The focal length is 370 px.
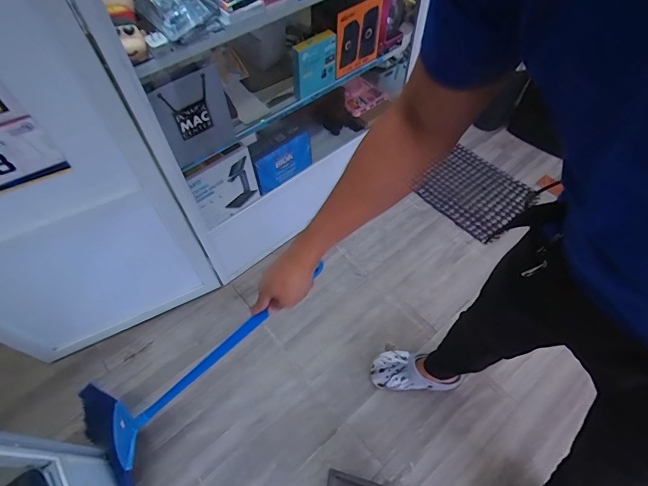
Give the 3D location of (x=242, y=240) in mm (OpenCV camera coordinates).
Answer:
(-278, -10, 1251)

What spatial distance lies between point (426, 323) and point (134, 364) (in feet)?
3.150

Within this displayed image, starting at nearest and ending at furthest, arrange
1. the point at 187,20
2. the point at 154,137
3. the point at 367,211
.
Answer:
the point at 367,211 → the point at 187,20 → the point at 154,137

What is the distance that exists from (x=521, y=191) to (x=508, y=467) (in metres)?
1.033

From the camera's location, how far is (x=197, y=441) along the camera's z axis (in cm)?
105.1

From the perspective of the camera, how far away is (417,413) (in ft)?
3.642

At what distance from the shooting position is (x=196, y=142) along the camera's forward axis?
873 millimetres

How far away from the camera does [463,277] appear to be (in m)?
1.363

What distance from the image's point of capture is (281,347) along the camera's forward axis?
119.7cm

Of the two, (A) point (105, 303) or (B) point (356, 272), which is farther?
(B) point (356, 272)

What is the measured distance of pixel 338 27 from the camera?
3.090 ft

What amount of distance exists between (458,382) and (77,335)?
1.163 meters

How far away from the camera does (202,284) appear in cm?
124.4

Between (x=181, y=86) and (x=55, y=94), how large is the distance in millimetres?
229

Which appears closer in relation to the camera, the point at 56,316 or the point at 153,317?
the point at 56,316

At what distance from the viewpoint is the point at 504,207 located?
1518 mm

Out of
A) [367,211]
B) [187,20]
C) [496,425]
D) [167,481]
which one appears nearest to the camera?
[367,211]

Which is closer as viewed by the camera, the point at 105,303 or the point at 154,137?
the point at 154,137

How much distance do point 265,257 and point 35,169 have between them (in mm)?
801

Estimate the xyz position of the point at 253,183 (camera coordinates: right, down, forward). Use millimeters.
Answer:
(-213, -180, 1112)

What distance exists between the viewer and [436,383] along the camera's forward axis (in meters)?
1.126

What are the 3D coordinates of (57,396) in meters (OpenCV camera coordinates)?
(-0.780, 0.450, 1.069)

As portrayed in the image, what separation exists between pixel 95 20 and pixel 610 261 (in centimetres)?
74.7
